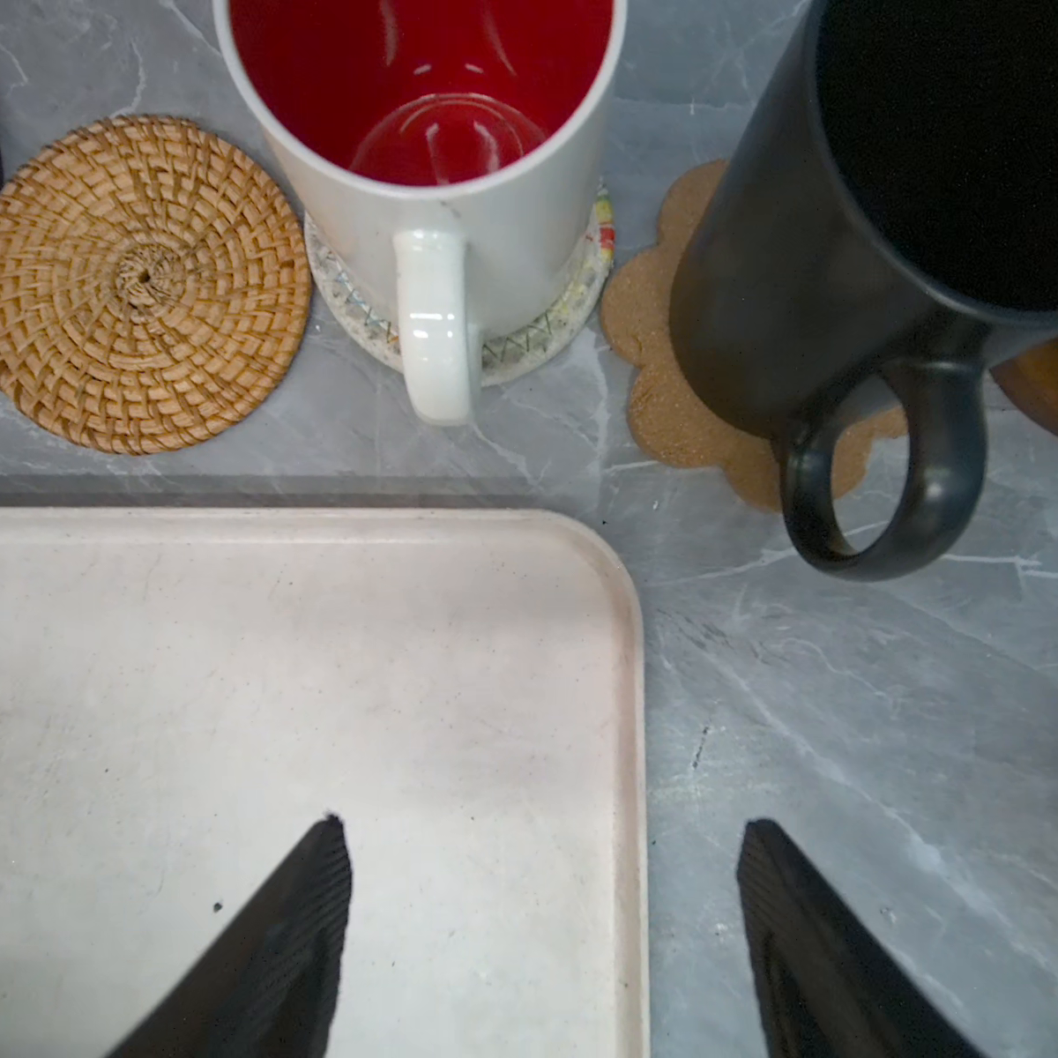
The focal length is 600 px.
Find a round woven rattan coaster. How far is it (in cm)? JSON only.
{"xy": [137, 262], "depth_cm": 19.7}
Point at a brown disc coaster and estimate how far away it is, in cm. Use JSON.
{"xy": [677, 428], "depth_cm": 20.0}
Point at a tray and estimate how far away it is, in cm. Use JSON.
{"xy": [55, 714], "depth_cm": 18.3}
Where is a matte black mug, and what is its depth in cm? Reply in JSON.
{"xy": [994, 130], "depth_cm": 14.9}
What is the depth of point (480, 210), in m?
0.12
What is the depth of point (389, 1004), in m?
0.18
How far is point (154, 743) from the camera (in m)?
0.18
